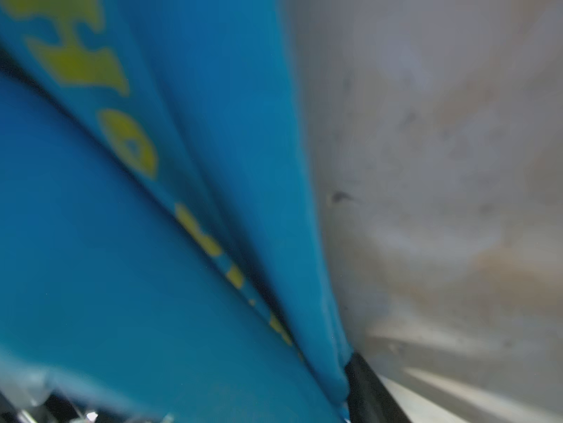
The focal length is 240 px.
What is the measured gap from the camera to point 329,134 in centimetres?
4.4

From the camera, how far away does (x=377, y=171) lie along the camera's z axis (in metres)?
0.04

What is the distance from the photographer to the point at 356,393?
7.4 centimetres

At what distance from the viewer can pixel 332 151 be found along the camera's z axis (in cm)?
4.5

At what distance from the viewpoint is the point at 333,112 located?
0.04m

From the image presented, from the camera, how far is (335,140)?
0.04m

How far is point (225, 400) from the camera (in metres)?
0.07

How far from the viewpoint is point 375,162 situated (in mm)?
41

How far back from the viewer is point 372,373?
0.07 m
